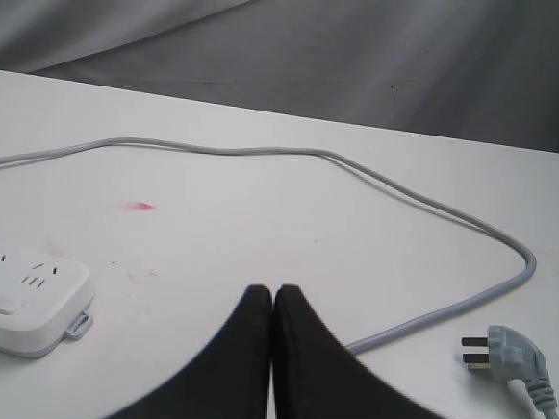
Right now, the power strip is 25.6 centimeters from the gripper tips.
